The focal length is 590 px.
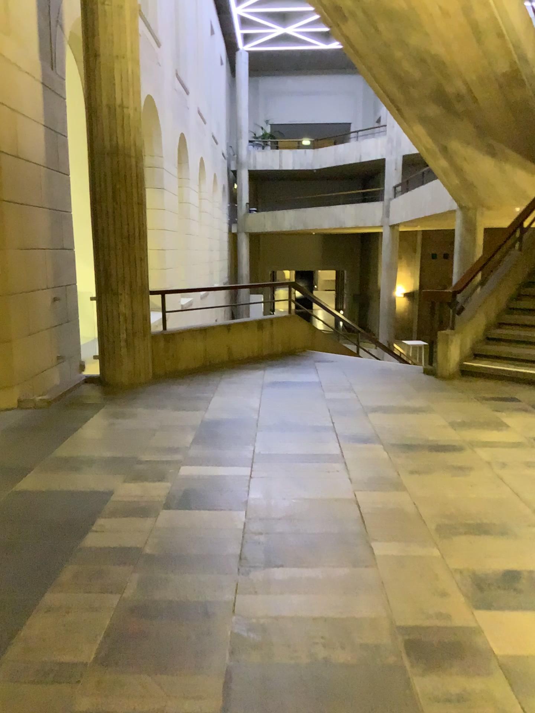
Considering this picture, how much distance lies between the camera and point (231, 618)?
2.21 metres

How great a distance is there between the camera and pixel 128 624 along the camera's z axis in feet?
7.13

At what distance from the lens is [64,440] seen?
13.9 feet

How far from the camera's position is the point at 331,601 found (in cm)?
231

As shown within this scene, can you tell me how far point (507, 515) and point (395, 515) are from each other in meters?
0.57

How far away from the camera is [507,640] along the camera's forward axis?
6.84ft

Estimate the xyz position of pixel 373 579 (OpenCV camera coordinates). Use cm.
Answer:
(44, 96, 246)

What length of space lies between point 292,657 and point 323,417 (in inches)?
112

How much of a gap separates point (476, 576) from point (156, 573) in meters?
1.35

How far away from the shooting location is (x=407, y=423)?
4602 millimetres

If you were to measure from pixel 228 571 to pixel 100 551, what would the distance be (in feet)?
1.99

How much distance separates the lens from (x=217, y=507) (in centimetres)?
315

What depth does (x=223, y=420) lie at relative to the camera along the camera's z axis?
474 centimetres

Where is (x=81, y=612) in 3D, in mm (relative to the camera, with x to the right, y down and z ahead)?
(-697, 993, 2229)

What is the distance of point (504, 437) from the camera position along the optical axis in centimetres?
429

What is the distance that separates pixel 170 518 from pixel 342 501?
3.04ft

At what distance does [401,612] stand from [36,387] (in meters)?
3.73

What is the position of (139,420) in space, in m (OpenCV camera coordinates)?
(-1.02, 0.58, 4.74)
